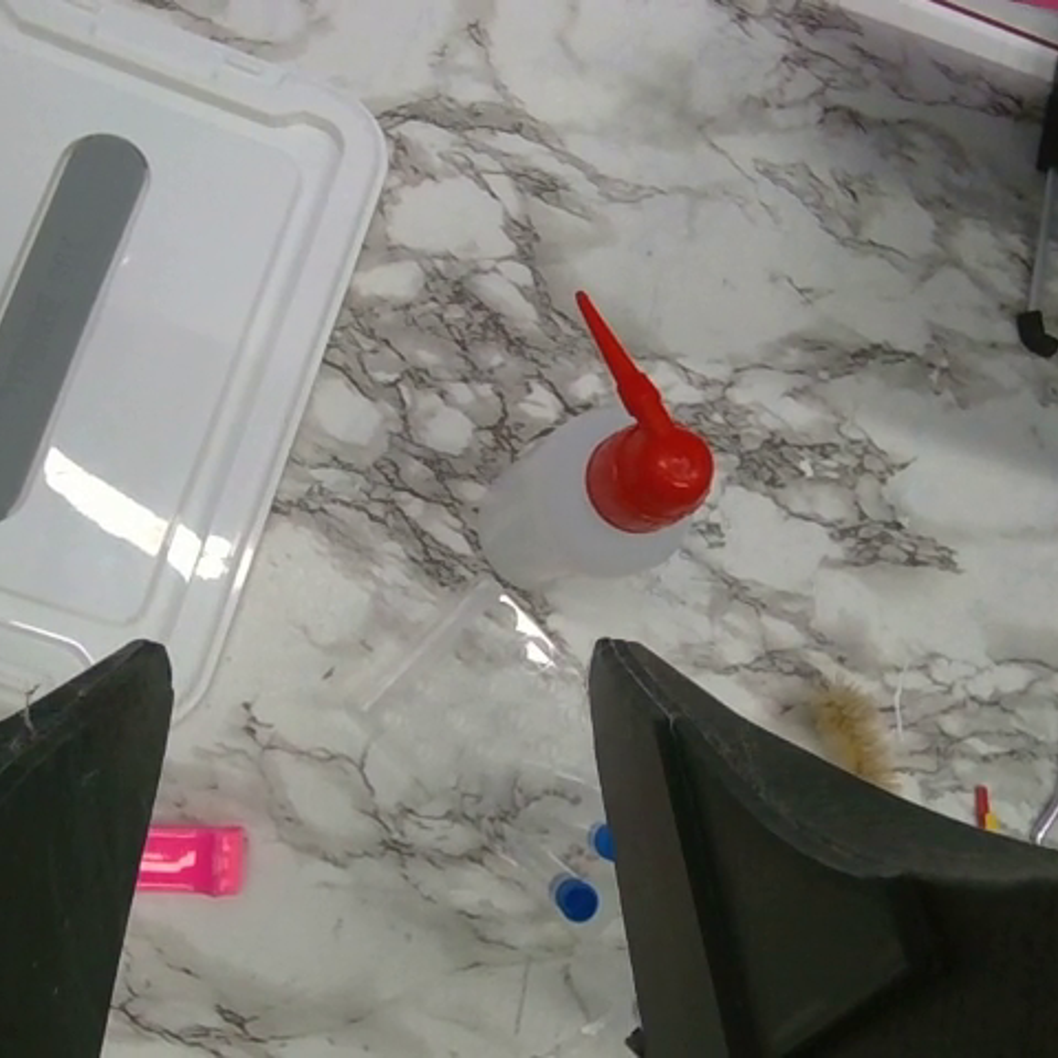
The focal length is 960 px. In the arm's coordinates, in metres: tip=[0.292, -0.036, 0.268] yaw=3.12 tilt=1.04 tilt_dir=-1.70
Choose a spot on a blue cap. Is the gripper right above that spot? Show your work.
Blue cap: at (576, 898)
Where the gripper would land: (300, 681)
Gap right in the picture ~ 0.087 m
Gap up in the picture ~ -0.072 m
Picture right, in the arm's axes = (cos(yaw), sin(yaw)) = (cos(3.12), sin(3.12)) = (-1.000, 0.022)
Picture up, in the arm's axes = (-sin(yaw), cos(yaw)) = (-0.022, -1.000)
Move = gap right * picture right + gap up * picture up = 0.087 * (-1.000, 0.022) + (-0.072) * (-0.022, -1.000) = (-0.085, 0.074) m
New position = tip + move = (0.292, -0.036) + (-0.085, 0.074) = (0.207, 0.038) m
Distance to move = sqrt((-0.085)**2 + 0.074**2) = 0.113 m
Lined up (within 0.02 m)? 0.113 >= 0.02, so no
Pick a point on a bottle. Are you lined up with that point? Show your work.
Bottle: at (589, 508)
Where the gripper would land: (300, 681)
Gap right in the picture ~ 0.086 m
Gap up in the picture ~ 0.054 m
Picture right, in the arm's axes = (cos(yaw), sin(yaw)) = (cos(3.12), sin(3.12)) = (-1.000, 0.022)
Picture up, in the arm's axes = (-sin(yaw), cos(yaw)) = (-0.022, -1.000)
Move = gap right * picture right + gap up * picture up = 0.086 * (-1.000, 0.022) + 0.054 * (-0.022, -1.000) = (-0.087, -0.052) m
New position = tip + move = (0.292, -0.036) + (-0.087, -0.052) = (0.205, -0.088) m
Distance to move = sqrt((-0.087)**2 + (-0.052)**2) = 0.101 m
Lined up (within 0.02 m)? 0.101 >= 0.02, so no
